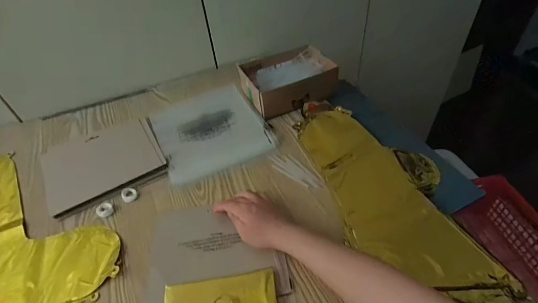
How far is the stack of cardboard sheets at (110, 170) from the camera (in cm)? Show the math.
Endpoints: (44, 187), (155, 137)
Real span ≈ 23.2 cm
Apparent span = √((155 − 44)² + (187 − 137)²) = 122 px
Focal length ≈ 320 px
Distance = focal length × real span / apparent span = 320 × 23.2 / 122 = 60.9 cm
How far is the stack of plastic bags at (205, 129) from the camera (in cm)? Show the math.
Endpoints: (161, 151), (259, 113)
Real span ≈ 21.4 cm
Apparent span = √((259 − 161)² + (151 − 113)²) = 105 px
Distance = focal length × real span / apparent span = 320 × 21.4 / 105 = 65.2 cm
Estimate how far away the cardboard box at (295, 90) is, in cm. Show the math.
Endpoints: (244, 94), (338, 67)
Real span ≈ 21.0 cm
Apparent span = √((338 − 244)² + (94 − 67)²) = 98 px
Distance = focal length × real span / apparent span = 320 × 21.0 / 98 = 68.6 cm
